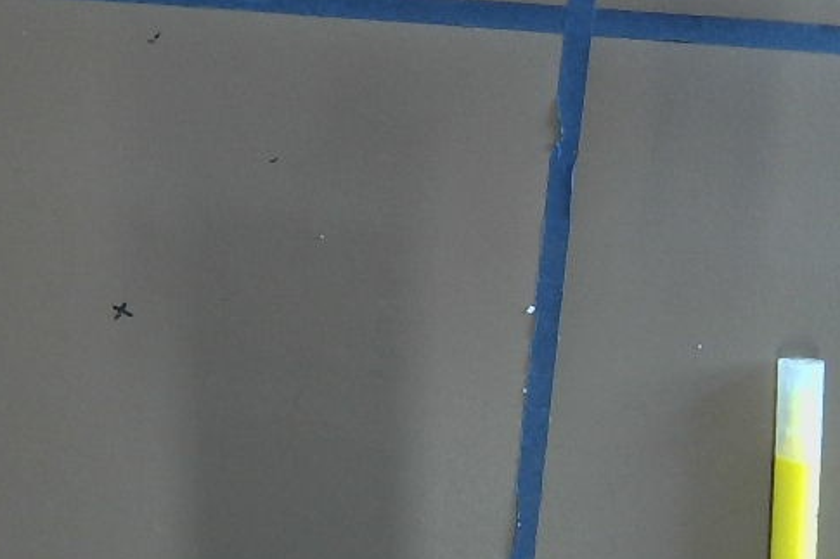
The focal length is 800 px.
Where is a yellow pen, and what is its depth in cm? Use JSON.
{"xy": [799, 400], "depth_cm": 29.6}
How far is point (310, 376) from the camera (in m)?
0.312
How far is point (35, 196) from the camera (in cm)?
31.5
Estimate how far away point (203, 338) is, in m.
0.314
